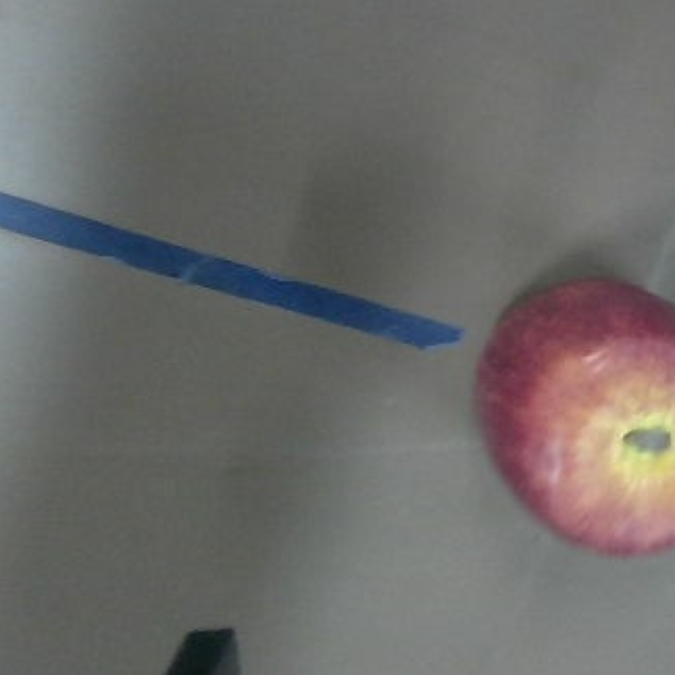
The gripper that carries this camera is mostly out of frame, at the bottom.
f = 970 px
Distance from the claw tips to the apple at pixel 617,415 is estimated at eighty-eight millimetres.
